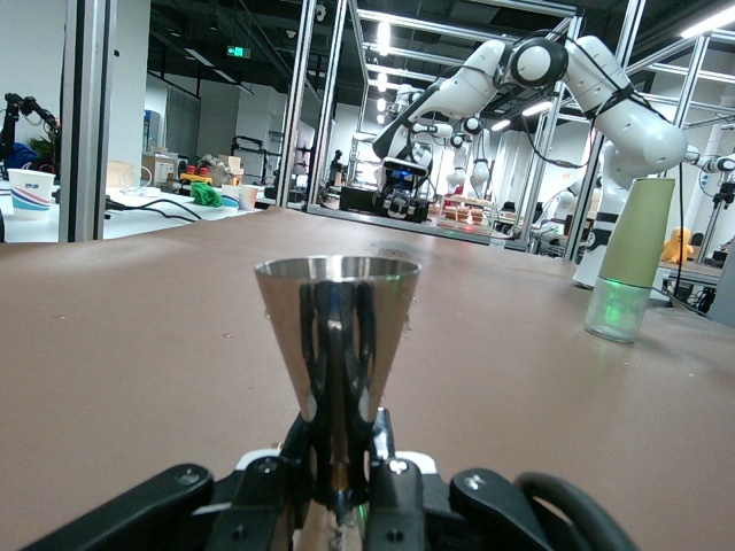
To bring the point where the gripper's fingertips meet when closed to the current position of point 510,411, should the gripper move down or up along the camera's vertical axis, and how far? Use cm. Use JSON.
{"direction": "down", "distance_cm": 4.4}

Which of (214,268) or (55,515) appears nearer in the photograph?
(55,515)

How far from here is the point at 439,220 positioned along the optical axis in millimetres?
2725

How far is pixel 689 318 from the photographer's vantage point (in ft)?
3.058

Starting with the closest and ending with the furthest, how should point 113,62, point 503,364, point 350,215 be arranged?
1. point 503,364
2. point 113,62
3. point 350,215

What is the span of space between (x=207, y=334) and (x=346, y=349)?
0.331 meters

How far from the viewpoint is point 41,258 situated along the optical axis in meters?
0.530

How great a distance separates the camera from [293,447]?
0.132m

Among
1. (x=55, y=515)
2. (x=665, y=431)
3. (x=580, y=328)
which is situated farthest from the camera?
(x=580, y=328)

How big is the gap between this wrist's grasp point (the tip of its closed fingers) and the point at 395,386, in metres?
0.208

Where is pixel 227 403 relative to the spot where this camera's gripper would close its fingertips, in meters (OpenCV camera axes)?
(-0.085, 0.020, 0.132)

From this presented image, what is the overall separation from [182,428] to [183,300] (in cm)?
25.5

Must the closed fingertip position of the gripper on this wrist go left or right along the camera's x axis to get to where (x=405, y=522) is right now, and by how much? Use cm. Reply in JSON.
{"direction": "right", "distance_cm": 1.7}

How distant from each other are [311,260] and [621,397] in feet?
1.355

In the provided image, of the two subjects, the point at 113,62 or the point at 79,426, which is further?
the point at 113,62

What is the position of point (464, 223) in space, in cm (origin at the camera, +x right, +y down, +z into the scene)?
(56.4, -34.6, 268.8)

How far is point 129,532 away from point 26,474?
0.162 meters

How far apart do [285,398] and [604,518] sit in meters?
0.245

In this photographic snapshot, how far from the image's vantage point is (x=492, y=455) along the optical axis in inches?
11.48

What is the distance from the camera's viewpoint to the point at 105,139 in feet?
1.895

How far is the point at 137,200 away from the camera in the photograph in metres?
1.370

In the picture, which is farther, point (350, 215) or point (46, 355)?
point (350, 215)

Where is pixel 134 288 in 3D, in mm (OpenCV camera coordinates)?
(-263, 9, 493)

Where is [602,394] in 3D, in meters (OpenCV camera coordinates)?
(0.226, 0.111, 0.431)

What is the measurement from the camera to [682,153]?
85.1cm

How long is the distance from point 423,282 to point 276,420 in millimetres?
565

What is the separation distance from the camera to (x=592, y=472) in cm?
29.0
